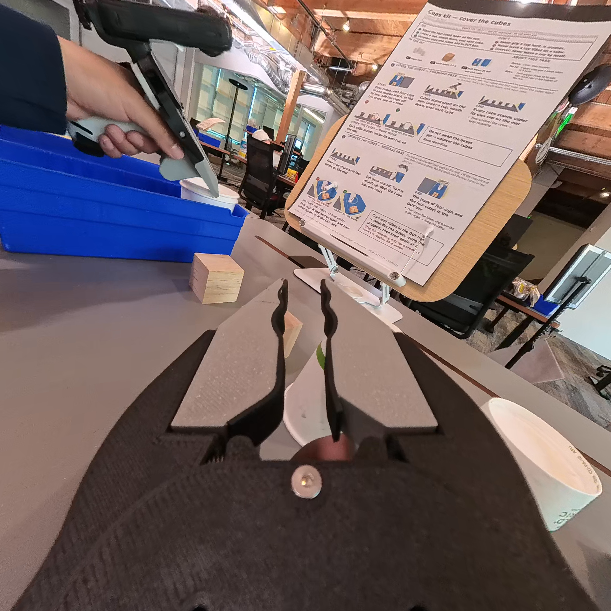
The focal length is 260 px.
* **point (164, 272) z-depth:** 0.372 metres.
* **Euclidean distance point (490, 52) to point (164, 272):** 0.602 metres.
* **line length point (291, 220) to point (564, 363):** 4.794 metres.
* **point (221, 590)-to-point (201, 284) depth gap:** 0.296 metres.
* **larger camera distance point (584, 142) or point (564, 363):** Point (584, 142).
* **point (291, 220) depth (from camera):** 0.492 metres.
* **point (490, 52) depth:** 0.399 metres.
